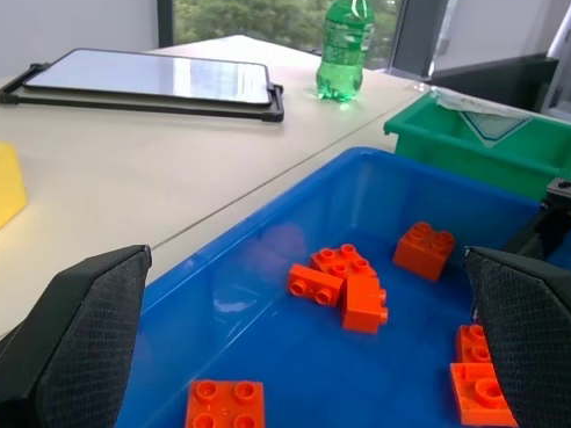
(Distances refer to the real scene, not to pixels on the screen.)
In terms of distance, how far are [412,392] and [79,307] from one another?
0.630 feet

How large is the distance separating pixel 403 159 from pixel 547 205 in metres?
0.107

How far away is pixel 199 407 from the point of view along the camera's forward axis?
178 mm

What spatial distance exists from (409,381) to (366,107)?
46.0cm

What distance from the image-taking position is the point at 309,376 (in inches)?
8.65

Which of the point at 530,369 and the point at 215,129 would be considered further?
the point at 215,129

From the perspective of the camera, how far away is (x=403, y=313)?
0.266m

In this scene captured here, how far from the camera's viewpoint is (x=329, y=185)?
0.942 ft

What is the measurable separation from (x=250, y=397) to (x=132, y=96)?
1.395 feet

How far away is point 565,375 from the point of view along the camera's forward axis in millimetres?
68

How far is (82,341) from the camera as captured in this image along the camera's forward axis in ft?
0.214

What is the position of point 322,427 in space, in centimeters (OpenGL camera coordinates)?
(1.6, -9.4, -19.7)

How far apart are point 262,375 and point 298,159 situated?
0.267m

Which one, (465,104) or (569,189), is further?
(465,104)

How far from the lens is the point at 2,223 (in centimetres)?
29.7

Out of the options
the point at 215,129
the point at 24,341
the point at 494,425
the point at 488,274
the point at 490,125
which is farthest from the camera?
the point at 215,129

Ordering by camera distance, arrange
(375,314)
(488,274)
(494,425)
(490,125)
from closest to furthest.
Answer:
(488,274) < (494,425) < (375,314) < (490,125)

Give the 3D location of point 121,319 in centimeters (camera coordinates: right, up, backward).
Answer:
(-3.0, -1.9, -8.1)

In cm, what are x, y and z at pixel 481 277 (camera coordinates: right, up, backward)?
(4.1, -1.3, -9.6)

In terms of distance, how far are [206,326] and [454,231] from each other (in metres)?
0.187

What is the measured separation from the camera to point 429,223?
12.52 inches

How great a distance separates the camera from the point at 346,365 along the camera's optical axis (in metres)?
0.228

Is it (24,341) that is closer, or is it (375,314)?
(24,341)
